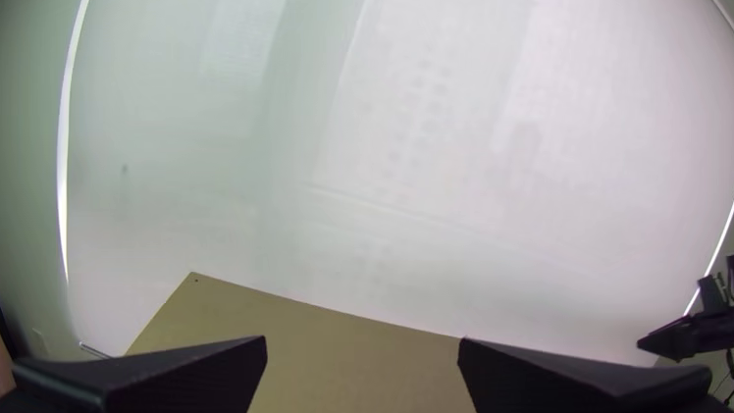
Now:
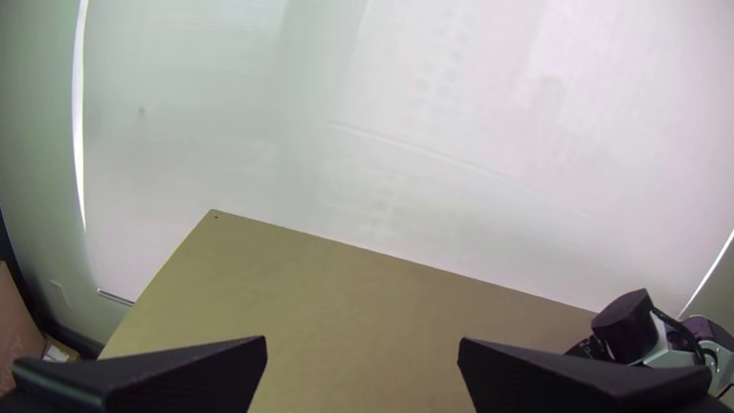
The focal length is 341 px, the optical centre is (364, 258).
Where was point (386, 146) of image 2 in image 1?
[363, 207]
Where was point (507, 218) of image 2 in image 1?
[488, 271]
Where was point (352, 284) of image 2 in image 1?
[334, 346]
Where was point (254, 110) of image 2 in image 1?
[233, 171]
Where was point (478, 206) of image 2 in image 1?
[457, 262]
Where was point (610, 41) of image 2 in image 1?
[583, 83]
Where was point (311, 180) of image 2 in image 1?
[290, 242]
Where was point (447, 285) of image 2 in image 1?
[430, 342]
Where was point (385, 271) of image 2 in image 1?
[366, 331]
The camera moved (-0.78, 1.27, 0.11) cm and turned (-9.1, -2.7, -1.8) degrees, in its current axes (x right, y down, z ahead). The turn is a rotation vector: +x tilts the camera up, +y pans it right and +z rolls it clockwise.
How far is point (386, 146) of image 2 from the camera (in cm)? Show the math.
Same point in image 1: (363, 207)
Lens distortion: small
With the camera's turn undone = (363, 207) rotated by (9.1, 2.7, 1.8) degrees = (382, 150)
Parallax in x = 382 - 386 = -4 px, too small to triangulate
Estimated depth ~ 56.2 cm
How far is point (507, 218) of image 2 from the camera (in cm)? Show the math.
Same point in image 1: (488, 271)
Lens distortion: too large to triangulate
Estimated depth ~ 63.7 cm
